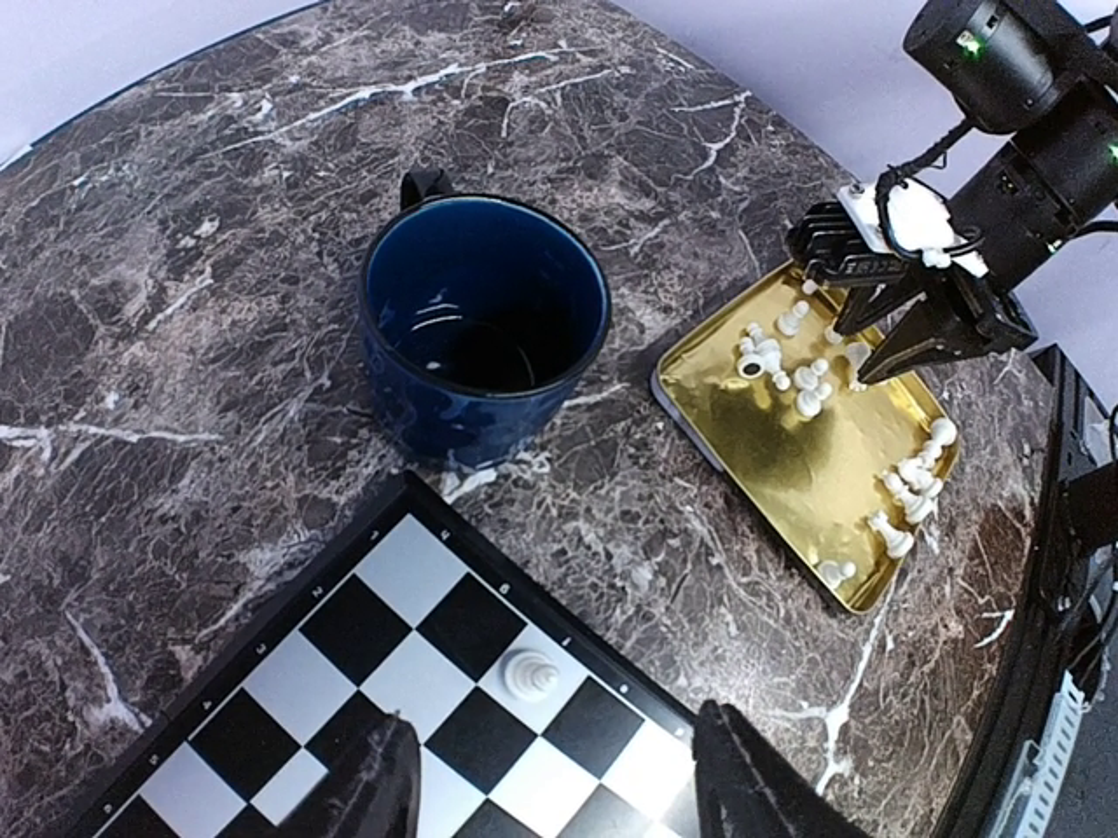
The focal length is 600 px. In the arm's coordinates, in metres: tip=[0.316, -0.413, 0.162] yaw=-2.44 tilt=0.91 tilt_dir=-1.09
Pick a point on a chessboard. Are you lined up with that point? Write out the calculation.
Chessboard: at (406, 620)
Spot straight below the gripper: (463, 715)
Error right in the picture ≈ -0.023 m
Error up in the picture ≈ 0.035 m
Picture right, in the arm's axes = (cos(yaw), sin(yaw)) = (cos(-2.44), sin(-2.44)) = (-0.764, -0.645)
Picture up, in the arm's axes = (-sin(yaw), cos(yaw)) = (0.645, -0.764)
Move = error right × picture right + error up × picture up = -0.023 × (-0.764, -0.645) + 0.035 × (0.645, -0.764) = (0.040, -0.012) m
Goal = tip + move = (0.316, -0.413) + (0.040, -0.012) = (0.356, -0.425) m
Length of the move = √(0.040² + (-0.012)²) = 0.042 m
Lined up (within 0.02 m)? 0.042 ≥ 0.02, so no
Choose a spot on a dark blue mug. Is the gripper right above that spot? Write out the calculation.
Dark blue mug: at (483, 295)
Spot straight below the gripper: (463, 715)
Error right in the picture ≈ -0.001 m
Error up in the picture ≈ 0.177 m
Picture right, in the arm's axes = (cos(yaw), sin(yaw)) = (cos(-2.44), sin(-2.44)) = (-0.764, -0.645)
Picture up, in the arm's axes = (-sin(yaw), cos(yaw)) = (0.645, -0.764)
Move = error right × picture right + error up × picture up = -0.001 × (-0.764, -0.645) + 0.177 × (0.645, -0.764) = (0.115, -0.135) m
Goal = tip + move = (0.316, -0.413) + (0.115, -0.135) = (0.431, -0.548) m
Length of the move = √(0.115² + (-0.135)²) = 0.177 m
Lined up (within 0.02 m)? 0.177 ≥ 0.02, so no
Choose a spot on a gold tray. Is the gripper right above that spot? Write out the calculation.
Gold tray: at (809, 475)
Spot straight below the gripper: (463, 715)
Error right in the picture ≈ 0.185 m
Error up in the picture ≈ 0.116 m
Picture right, in the arm's axes = (cos(yaw), sin(yaw)) = (cos(-2.44), sin(-2.44)) = (-0.764, -0.645)
Picture up, in the arm's axes = (-sin(yaw), cos(yaw)) = (0.645, -0.764)
Move = error right × picture right + error up × picture up = 0.185 × (-0.764, -0.645) + 0.116 × (0.645, -0.764) = (-0.067, -0.208) m
Goal = tip + move = (0.316, -0.413) + (-0.067, -0.208) = (0.249, -0.621) m
Length of the move = √((-0.067)² + (-0.208)²) = 0.219 m
Lined up (within 0.02 m)? 0.219 ≥ 0.02, so no
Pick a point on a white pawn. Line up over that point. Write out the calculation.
White pawn: at (898, 542)
Spot straight below the gripper: (463, 715)
Error right in the picture ≈ 0.234 m
Error up in the picture ≈ 0.074 m
Picture right, in the arm's axes = (cos(yaw), sin(yaw)) = (cos(-2.44), sin(-2.44)) = (-0.764, -0.645)
Picture up, in the arm's axes = (-sin(yaw), cos(yaw)) = (0.645, -0.764)
Move = error right × picture right + error up × picture up = 0.234 × (-0.764, -0.645) + 0.074 × (0.645, -0.764) = (-0.131, -0.207) m
Goal = tip + move = (0.316, -0.413) + (-0.131, -0.207) = (0.185, -0.620) m
Length of the move = √((-0.131)² + (-0.207)²) = 0.245 m
Already lined up (within 0.02 m)? 0.245 ≥ 0.02, so no
